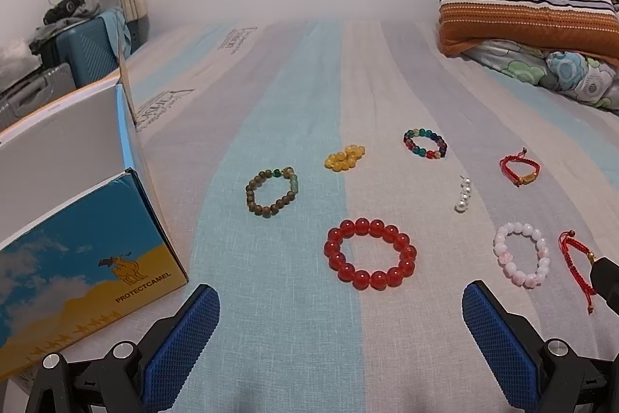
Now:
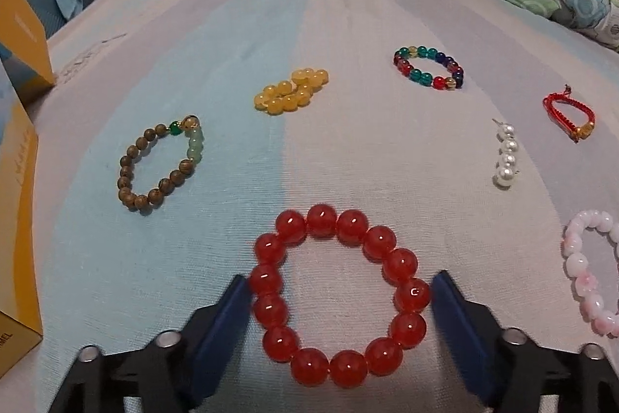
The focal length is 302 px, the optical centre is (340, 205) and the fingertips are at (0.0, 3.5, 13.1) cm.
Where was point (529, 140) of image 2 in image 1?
[481, 187]
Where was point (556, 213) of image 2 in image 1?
[493, 225]
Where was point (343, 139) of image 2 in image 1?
[375, 187]
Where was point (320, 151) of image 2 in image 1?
[363, 192]
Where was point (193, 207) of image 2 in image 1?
[297, 215]
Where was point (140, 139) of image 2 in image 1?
[257, 177]
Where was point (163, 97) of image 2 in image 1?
[260, 153]
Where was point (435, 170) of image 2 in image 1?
[422, 203]
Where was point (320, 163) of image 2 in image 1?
[364, 198]
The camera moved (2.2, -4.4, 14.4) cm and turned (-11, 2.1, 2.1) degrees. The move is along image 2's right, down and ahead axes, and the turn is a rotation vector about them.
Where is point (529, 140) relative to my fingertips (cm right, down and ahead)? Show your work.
Same point in image 1: (481, 187)
Lens distortion: too large to triangulate
Depth by eye ≈ 17.5 cm
Right of the camera ≈ 13.0 cm
Down from the camera ≈ -4.5 cm
Offset = (right, down, depth) − fingertips = (13.0, -4.5, 17.5) − (0.0, 3.5, 13.1) = (13.0, -8.0, 4.4) cm
Between the fingers? no
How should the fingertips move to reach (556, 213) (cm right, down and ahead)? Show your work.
Same point in image 1: (493, 225)
Lens distortion: too large to triangulate
Depth by eye ≈ 13.9 cm
Right of the camera ≈ 12.3 cm
Down from the camera ≈ 0.5 cm
Offset = (right, down, depth) − fingertips = (12.3, 0.5, 13.9) − (0.0, 3.5, 13.1) = (12.3, -3.0, 0.8) cm
Between the fingers? no
